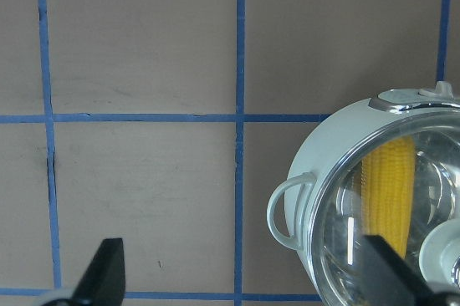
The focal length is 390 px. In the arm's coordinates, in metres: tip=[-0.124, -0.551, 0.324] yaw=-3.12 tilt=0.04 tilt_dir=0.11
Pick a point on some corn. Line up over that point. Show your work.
Corn: pixel (387, 176)
Going straight down, the gripper lands at: (230, 124)
Offset right in the image ~ 0.156 m
Offset up in the image ~ -0.039 m
Image right, in the arm's axes = (cos(yaw), sin(yaw)) = (cos(-3.12), sin(-3.12)) = (-1.000, -0.022)
Image up, in the arm's axes = (-sin(yaw), cos(yaw)) = (0.022, -1.000)
Move = offset right * image right + offset up * image up = 0.156 * (-1.000, -0.022) + (-0.039) * (0.022, -1.000) = (-0.157, 0.036) m
Target = tip + move = (-0.124, -0.551) + (-0.157, 0.036) = (-0.281, -0.515) m
Distance to move = sqrt((-0.157)**2 + 0.036**2) = 0.161 m
Already lined up (within 0.02 m)? 0.161 >= 0.02, so no
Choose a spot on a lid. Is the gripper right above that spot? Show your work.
Lid: pixel (402, 185)
Going straight down, the gripper lands at: (230, 124)
Offset right in the image ~ 0.171 m
Offset up in the image ~ -0.048 m
Image right, in the arm's axes = (cos(yaw), sin(yaw)) = (cos(-3.12), sin(-3.12)) = (-1.000, -0.022)
Image up, in the arm's axes = (-sin(yaw), cos(yaw)) = (0.022, -1.000)
Move = offset right * image right + offset up * image up = 0.171 * (-1.000, -0.022) + (-0.048) * (0.022, -1.000) = (-0.172, 0.044) m
Target = tip + move = (-0.124, -0.551) + (-0.172, 0.044) = (-0.296, -0.507) m
Distance to move = sqrt((-0.172)**2 + 0.044**2) = 0.178 m
Lined up (within 0.02 m)? 0.178 >= 0.02, so no
